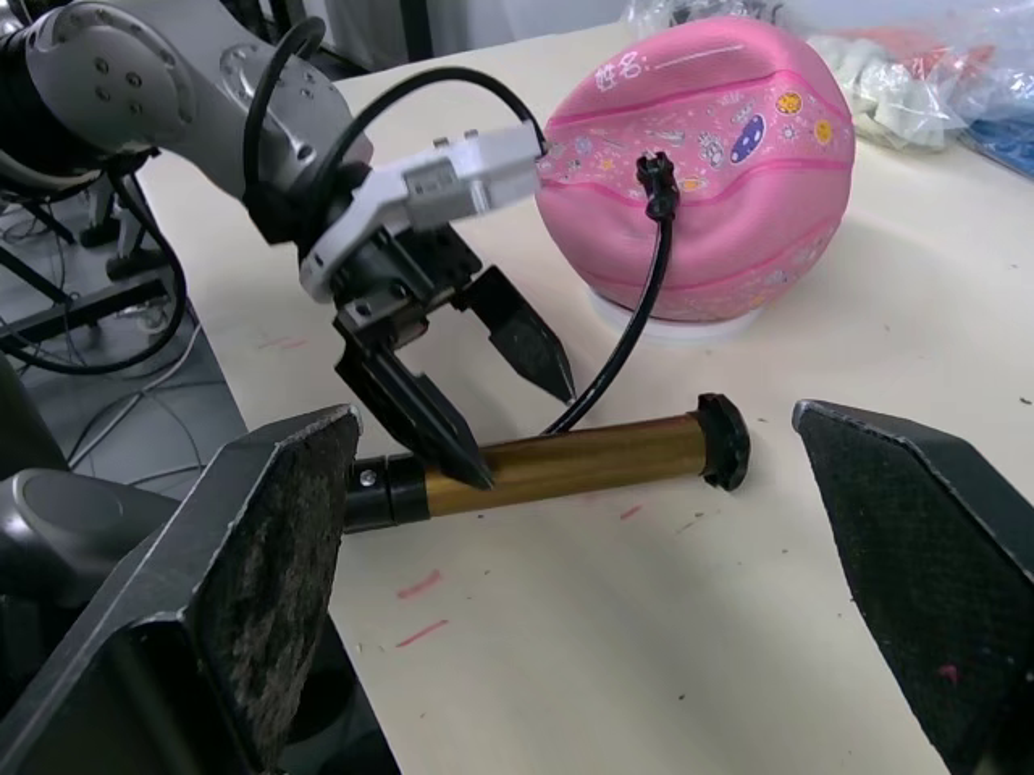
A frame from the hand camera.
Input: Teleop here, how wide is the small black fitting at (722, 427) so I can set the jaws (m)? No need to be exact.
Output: 0.02 meters
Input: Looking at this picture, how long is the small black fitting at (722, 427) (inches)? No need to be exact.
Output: 2 inches
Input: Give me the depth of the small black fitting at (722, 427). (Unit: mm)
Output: 291 millimeters
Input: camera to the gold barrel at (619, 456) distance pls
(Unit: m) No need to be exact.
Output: 0.29 meters
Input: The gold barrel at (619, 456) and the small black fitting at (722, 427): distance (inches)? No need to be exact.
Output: 2 inches
